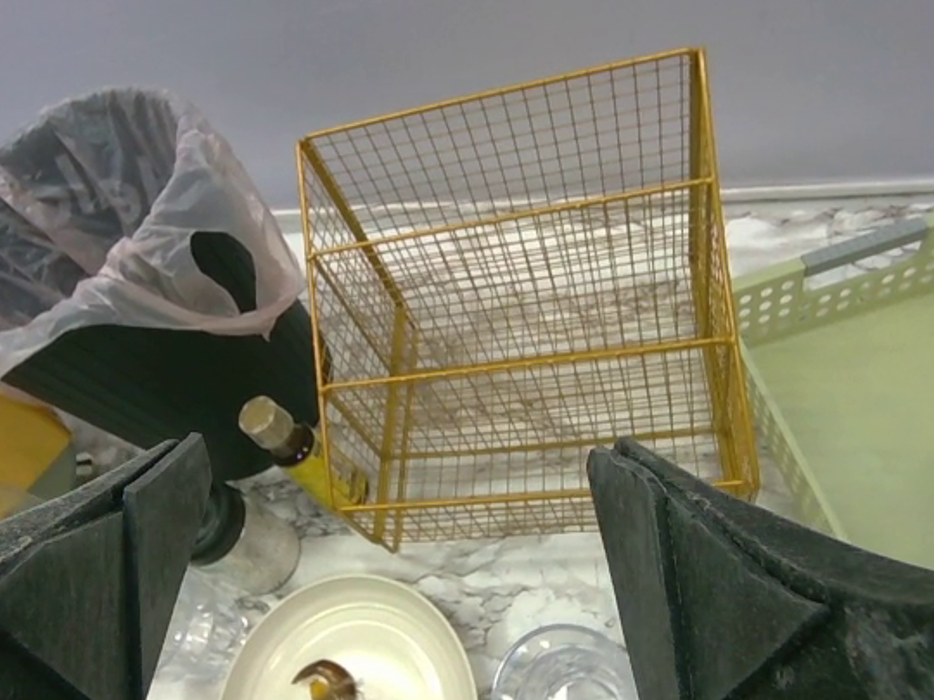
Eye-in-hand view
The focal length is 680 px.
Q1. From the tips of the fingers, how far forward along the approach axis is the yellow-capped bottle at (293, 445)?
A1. 184 millimeters.

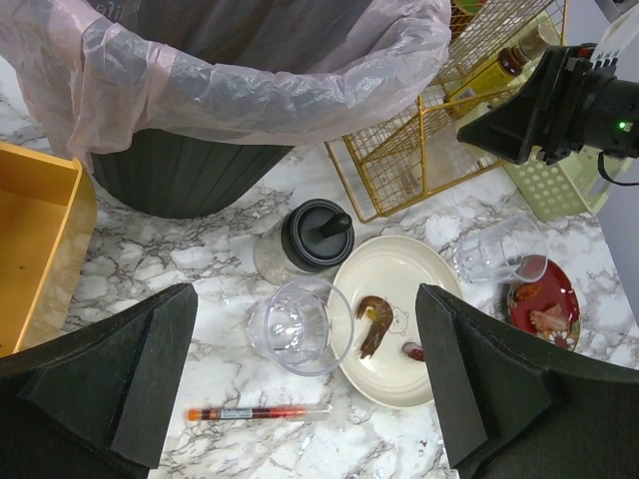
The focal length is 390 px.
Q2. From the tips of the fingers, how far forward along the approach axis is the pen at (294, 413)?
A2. 41 millimeters.

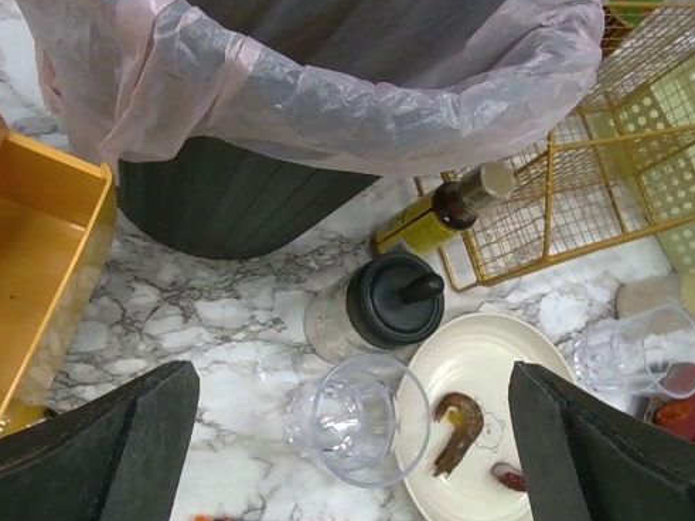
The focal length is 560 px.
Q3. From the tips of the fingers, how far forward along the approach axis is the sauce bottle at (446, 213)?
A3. 216 millimeters.

